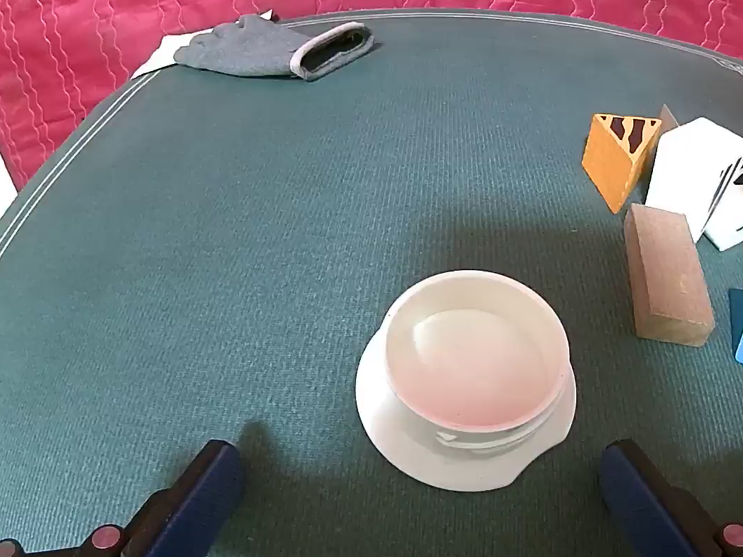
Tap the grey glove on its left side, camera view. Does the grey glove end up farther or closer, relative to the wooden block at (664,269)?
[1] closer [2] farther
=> [1] closer
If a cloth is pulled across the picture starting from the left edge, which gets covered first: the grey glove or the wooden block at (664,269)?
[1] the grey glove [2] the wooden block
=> [1] the grey glove
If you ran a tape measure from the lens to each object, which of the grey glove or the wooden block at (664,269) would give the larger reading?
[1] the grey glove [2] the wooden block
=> [1] the grey glove
